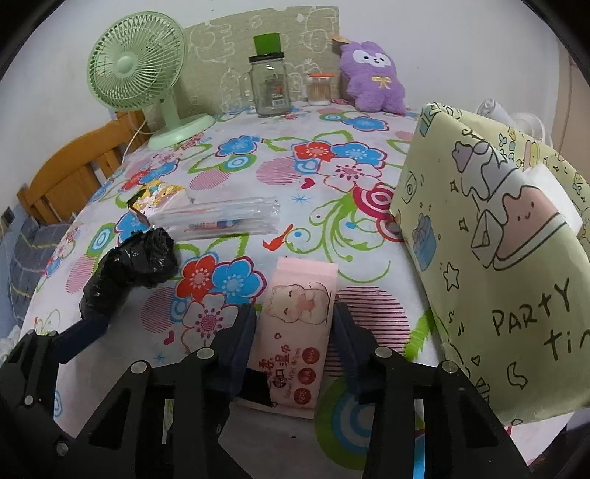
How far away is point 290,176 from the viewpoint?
22.8 centimetres

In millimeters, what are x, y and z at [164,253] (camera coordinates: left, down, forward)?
(95, 1, 149)

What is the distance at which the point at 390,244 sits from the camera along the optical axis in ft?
0.510

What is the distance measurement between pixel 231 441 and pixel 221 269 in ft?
0.375

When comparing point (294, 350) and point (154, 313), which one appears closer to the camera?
point (294, 350)

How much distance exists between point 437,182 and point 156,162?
417 millimetres

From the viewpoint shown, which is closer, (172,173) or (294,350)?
(294,350)

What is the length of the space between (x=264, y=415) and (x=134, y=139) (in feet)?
2.314

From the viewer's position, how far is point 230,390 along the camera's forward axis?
0.212ft

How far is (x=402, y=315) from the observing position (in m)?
0.120

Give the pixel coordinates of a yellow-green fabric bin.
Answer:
(498, 258)

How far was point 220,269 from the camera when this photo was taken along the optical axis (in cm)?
15.7

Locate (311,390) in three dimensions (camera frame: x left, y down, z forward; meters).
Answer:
(-0.009, 0.067, 0.096)

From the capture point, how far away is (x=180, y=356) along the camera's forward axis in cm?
11.6

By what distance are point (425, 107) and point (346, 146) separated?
19.3 centimetres

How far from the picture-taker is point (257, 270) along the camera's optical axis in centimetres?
15.3

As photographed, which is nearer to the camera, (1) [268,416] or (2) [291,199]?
(1) [268,416]

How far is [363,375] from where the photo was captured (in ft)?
0.229
